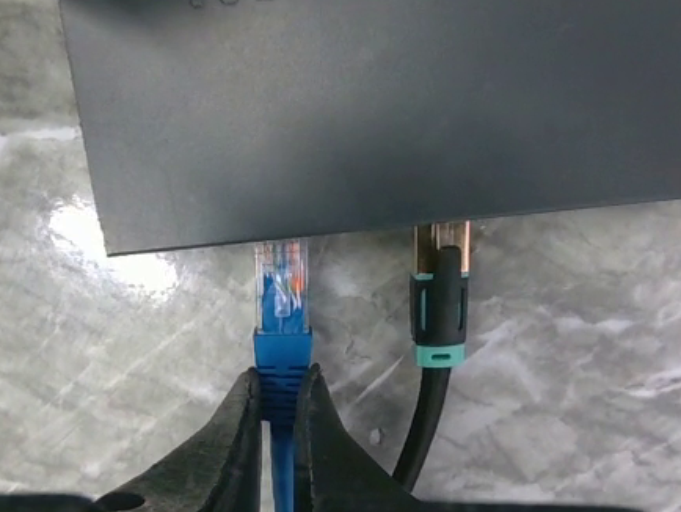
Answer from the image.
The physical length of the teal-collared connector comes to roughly 3 centimeters.
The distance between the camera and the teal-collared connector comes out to 14 centimeters.
